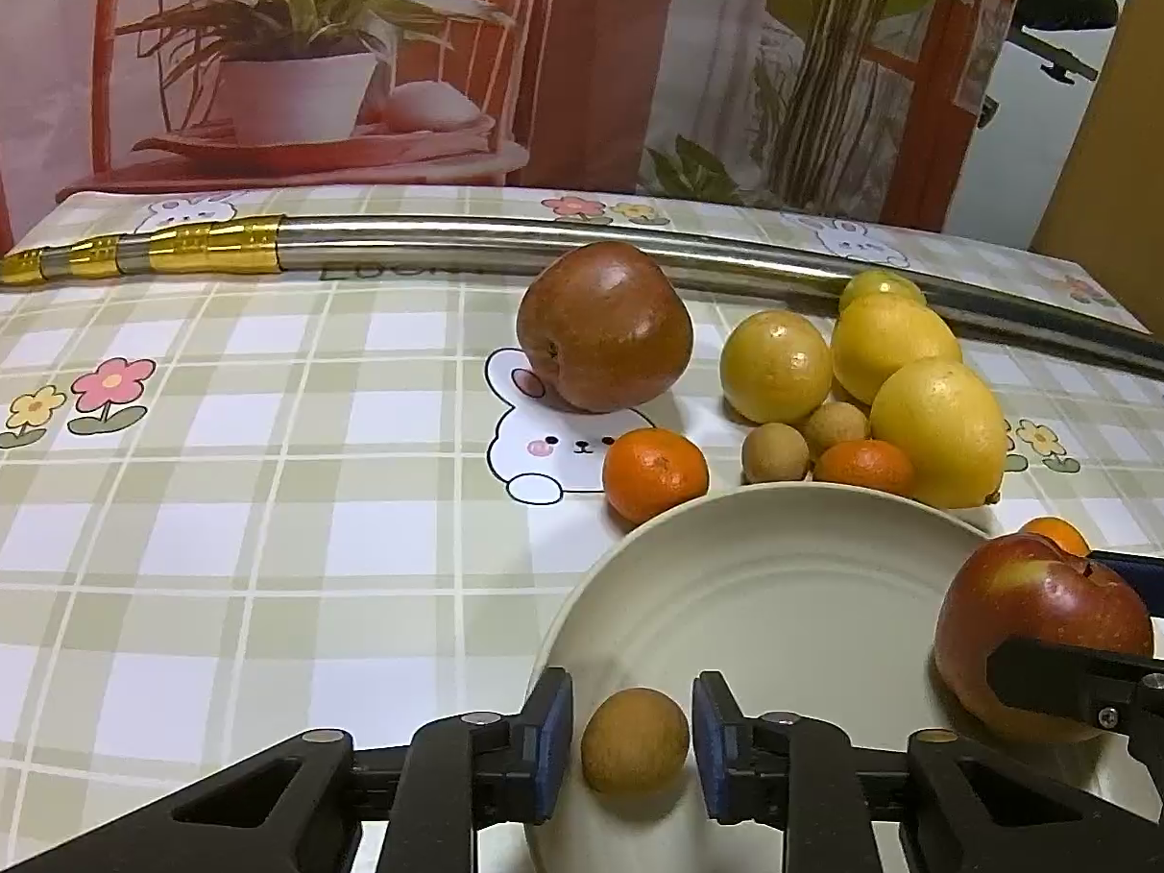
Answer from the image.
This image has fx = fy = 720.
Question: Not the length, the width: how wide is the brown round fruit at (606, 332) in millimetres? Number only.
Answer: 61

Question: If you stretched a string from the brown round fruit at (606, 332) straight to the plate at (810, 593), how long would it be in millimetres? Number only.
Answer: 114

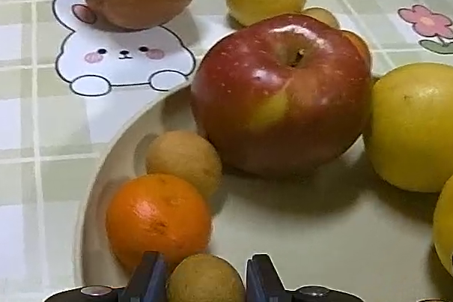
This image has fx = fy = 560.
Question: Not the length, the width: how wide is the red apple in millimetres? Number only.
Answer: 67

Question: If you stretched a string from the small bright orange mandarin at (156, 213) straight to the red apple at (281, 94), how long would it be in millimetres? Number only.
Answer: 58

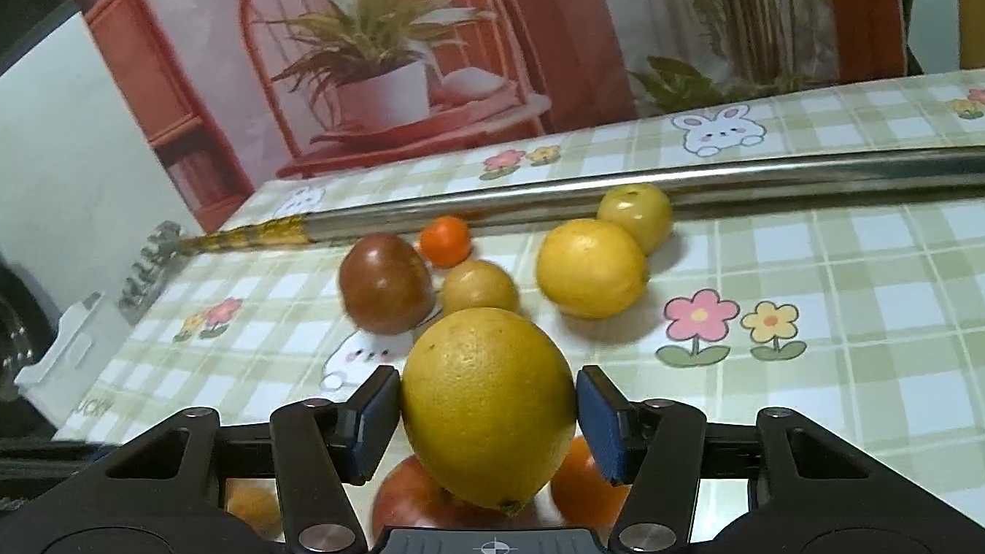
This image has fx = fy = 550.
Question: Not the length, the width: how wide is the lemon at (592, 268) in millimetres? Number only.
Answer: 59

